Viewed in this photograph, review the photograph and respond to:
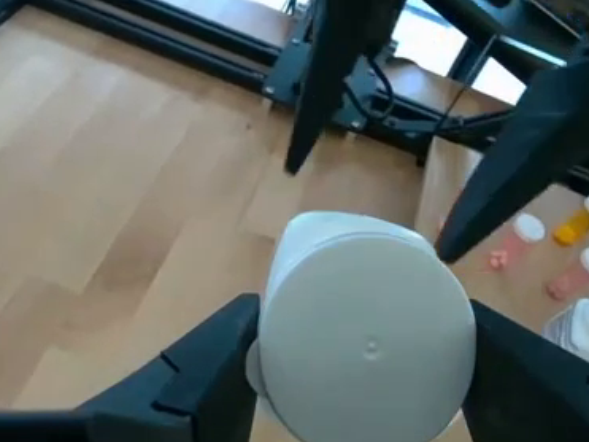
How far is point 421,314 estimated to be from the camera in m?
0.09

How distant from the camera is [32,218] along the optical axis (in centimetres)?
47.3

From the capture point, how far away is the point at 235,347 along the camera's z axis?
79 mm

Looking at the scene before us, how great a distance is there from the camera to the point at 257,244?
1.663 feet

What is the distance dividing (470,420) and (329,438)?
2.6cm

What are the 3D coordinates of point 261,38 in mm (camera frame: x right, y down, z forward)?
(-41, -225, 645)

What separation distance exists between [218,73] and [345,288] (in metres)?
0.56

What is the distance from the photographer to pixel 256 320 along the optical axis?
0.09 meters

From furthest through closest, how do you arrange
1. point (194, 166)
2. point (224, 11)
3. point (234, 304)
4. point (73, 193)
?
point (224, 11) > point (194, 166) > point (73, 193) > point (234, 304)

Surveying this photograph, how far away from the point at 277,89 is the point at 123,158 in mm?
188

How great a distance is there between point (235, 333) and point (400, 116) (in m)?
0.59

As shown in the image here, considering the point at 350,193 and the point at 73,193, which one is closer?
the point at 73,193

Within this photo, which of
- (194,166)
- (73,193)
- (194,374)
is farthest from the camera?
(194,166)

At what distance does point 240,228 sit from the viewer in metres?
0.51

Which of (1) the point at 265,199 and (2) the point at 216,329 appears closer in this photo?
(2) the point at 216,329

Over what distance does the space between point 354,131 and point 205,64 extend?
0.19m

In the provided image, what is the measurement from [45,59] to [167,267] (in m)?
0.29

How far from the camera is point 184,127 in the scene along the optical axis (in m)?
0.57

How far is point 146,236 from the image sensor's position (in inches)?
19.16

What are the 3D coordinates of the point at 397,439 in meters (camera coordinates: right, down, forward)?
(0.019, 0.040, 0.093)

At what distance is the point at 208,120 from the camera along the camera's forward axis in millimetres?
583

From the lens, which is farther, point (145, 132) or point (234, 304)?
point (145, 132)

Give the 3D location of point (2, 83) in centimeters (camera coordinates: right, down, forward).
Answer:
(-30.5, -14.3, 55.1)
